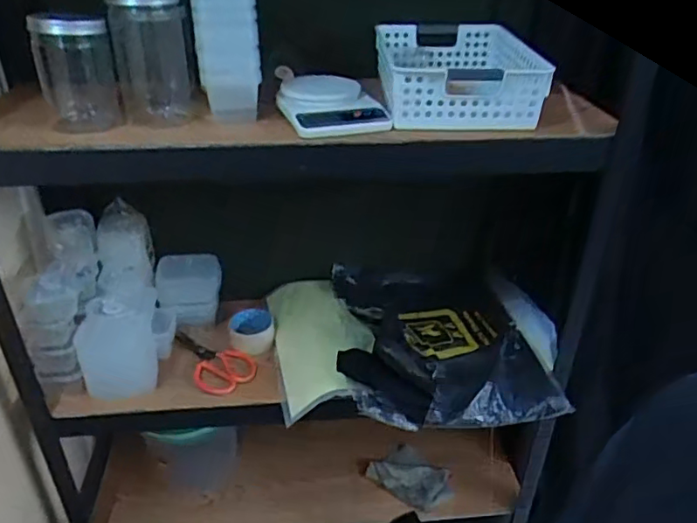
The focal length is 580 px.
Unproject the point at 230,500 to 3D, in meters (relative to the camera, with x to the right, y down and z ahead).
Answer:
(-0.253, 0.511, 1.237)

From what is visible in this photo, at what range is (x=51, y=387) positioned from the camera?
933mm

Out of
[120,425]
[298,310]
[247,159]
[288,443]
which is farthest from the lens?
[288,443]

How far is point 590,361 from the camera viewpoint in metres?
1.139

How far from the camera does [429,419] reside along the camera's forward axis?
2.956ft

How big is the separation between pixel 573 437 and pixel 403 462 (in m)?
0.362

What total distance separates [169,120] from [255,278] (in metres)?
0.428

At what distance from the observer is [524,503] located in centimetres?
118.4

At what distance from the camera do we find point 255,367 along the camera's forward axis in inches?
39.42

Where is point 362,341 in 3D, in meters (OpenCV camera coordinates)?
(0.025, 0.147, 1.060)

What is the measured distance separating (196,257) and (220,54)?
1.422 ft

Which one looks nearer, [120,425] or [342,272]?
[120,425]

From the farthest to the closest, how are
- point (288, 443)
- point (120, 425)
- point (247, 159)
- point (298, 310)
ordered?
point (288, 443) > point (298, 310) > point (120, 425) > point (247, 159)

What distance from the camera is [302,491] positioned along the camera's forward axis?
122.8 cm

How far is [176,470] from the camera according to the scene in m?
1.233

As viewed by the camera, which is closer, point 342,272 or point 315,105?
point 315,105

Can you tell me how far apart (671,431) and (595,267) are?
0.415 metres

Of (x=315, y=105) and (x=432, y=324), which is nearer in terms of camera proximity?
(x=315, y=105)

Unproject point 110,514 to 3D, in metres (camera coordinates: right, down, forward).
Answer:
(-0.475, 0.504, 1.153)

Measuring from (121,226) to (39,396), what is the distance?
12.11 inches

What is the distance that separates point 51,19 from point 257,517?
3.157 ft

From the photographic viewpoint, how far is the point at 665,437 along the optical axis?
3.769 feet

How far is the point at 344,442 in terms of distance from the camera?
1355 millimetres
